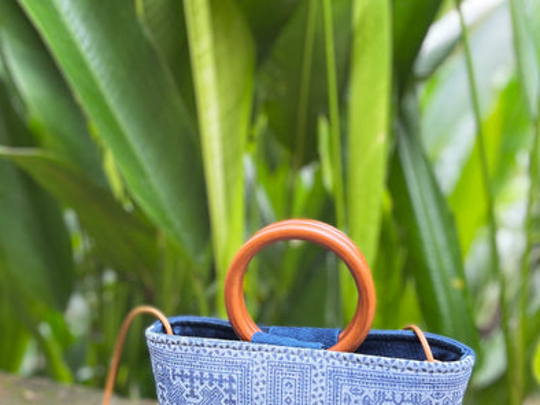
Query: The green leaf at pixel [213, 48] vs the wooden ring handle at pixel [325, 242], which is nearer the lens? Use a full sentence.
Result: Weighing the green leaf at pixel [213, 48] against the wooden ring handle at pixel [325, 242] for camera distance, the nearer is the wooden ring handle.
Query: What's the actual width across the wooden ring handle at pixel [325, 242]? No need to be exact. Use a full sentence.
Result: Measured across, the wooden ring handle at pixel [325, 242] comes to 108 millimetres.
Query: What distance is the leaf stem at pixel [496, 261] from the camera at? No need to be exact. Use a full sentence.
Result: Judging by eye, the leaf stem at pixel [496, 261] is 1165 millimetres from the camera.
Query: Find the real distance, not the image one, between the green leaf at pixel [213, 48] and the leaf stem at pixel [496, 261]. No need to be exact. Use a full sentence.
Result: Measured in 3D, the distance from the green leaf at pixel [213, 48] to the leaf stem at pixel [496, 261] is 367 millimetres.
